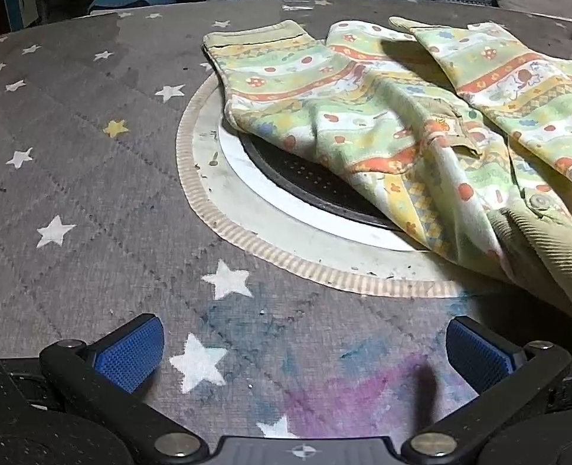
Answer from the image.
dist the round grey star-print table at pixel (x=8, y=164) to the surface at (x=535, y=354)? -> 32.8 cm
depth check: the round inset burner plate at pixel (x=303, y=187) vs the surface at (x=484, y=82), which is farther -> the surface at (x=484, y=82)
Judging from the image, how far is the surface at (x=310, y=231) from the surface at (x=296, y=313)? -> 5.2 cm
hey which is further back, the surface at (x=74, y=65) or the surface at (x=107, y=351) -> the surface at (x=74, y=65)
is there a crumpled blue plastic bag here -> no
